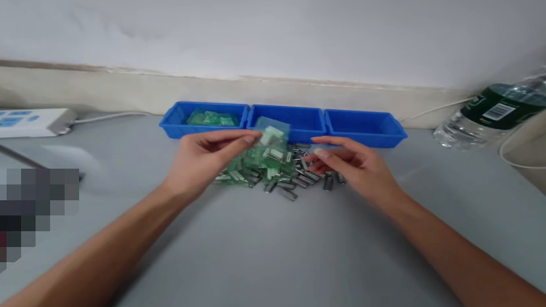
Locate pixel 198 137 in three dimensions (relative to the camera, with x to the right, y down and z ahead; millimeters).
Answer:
(-90, -27, 255)

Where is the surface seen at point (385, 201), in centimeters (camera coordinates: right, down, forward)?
(13.0, 7.3, 24.8)

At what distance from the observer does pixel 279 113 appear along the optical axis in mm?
427

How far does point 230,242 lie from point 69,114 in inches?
17.22

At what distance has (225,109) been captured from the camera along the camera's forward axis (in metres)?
0.426

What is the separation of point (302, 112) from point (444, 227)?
0.318 metres

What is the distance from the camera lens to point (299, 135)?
0.398 m

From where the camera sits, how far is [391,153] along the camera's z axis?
18.64 inches

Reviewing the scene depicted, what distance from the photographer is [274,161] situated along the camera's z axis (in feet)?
1.130

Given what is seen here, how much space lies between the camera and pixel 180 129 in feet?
1.251

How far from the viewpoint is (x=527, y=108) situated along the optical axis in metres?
0.300

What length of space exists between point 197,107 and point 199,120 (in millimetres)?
45

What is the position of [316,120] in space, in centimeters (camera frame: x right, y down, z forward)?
(9.1, -9.3, 42.4)

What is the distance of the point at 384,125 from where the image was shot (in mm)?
424

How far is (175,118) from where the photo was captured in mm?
411

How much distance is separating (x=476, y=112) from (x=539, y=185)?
0.365 m

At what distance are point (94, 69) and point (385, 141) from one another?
56.6 cm
